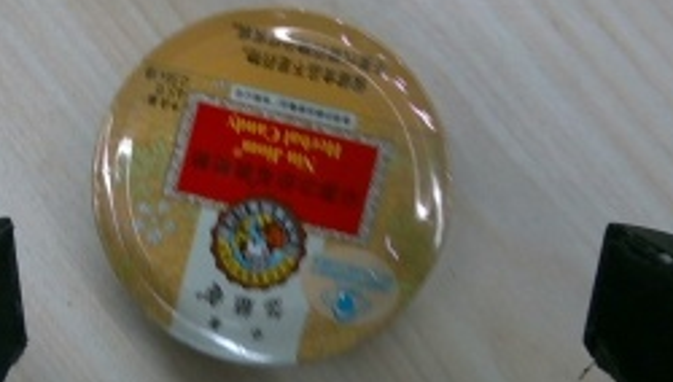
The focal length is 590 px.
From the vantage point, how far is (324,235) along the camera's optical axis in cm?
11.7

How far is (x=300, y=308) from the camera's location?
0.378 feet

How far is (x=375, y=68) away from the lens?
0.122 metres

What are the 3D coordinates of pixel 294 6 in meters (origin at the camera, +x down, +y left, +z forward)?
(-0.044, 0.010, 0.139)

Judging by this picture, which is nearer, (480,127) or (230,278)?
(230,278)

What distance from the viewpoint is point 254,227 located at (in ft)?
0.376

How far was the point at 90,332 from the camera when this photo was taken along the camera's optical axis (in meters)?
0.128

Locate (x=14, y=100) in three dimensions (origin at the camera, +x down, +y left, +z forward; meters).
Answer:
(-0.021, 0.075, 0.128)

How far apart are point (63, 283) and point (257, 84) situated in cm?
6.4

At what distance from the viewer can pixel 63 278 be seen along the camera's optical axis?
12.8cm

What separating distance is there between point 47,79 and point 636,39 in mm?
141

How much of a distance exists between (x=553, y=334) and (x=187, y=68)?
0.341 feet

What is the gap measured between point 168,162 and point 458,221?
0.228 feet

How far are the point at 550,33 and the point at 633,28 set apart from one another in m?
0.020

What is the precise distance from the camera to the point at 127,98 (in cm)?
11.4

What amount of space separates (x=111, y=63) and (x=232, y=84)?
0.036m

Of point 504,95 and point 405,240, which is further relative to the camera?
point 504,95

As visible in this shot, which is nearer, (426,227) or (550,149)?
(426,227)

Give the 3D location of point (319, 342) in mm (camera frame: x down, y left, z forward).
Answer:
(30, 4, 115)

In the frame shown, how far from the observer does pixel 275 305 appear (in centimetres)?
11.4

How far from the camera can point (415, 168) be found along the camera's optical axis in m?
0.122
